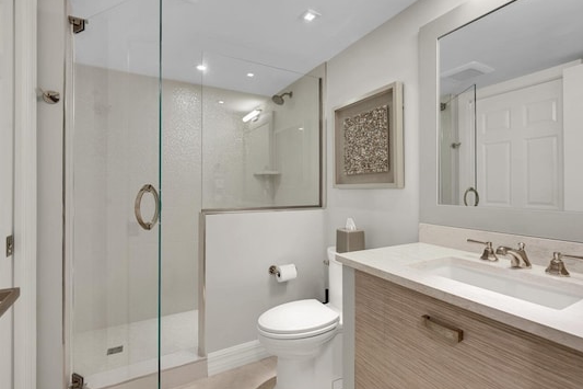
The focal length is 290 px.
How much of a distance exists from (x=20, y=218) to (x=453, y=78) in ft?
7.33

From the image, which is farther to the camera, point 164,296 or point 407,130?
point 164,296

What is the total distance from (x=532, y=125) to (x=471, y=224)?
0.48m

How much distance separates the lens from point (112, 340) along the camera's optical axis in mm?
1577

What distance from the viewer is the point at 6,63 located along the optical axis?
1341 millimetres

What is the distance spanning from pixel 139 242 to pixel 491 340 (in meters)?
1.57

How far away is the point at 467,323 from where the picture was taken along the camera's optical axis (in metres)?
0.76

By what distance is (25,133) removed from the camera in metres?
1.42

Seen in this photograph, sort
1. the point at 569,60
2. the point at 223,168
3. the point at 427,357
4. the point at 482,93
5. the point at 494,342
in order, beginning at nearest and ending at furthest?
the point at 494,342
the point at 427,357
the point at 569,60
the point at 482,93
the point at 223,168

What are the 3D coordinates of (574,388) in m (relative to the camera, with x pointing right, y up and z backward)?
(0.58, -0.40, -0.58)

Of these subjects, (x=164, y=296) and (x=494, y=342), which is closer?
(x=494, y=342)

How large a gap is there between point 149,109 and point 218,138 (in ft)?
1.96

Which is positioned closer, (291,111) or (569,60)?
(569,60)

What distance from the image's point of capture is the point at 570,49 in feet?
3.36

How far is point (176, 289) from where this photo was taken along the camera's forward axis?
7.97ft

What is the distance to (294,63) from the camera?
240cm

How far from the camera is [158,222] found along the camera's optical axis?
1.45m

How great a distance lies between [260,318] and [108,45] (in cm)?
173

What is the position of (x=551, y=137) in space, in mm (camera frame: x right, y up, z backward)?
(979, 214, -1062)

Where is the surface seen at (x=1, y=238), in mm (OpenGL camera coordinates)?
(-1295, -196, -1296)

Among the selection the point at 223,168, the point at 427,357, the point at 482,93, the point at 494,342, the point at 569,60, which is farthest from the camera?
the point at 223,168

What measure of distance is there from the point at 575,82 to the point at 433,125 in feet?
1.84

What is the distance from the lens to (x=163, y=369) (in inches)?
69.1
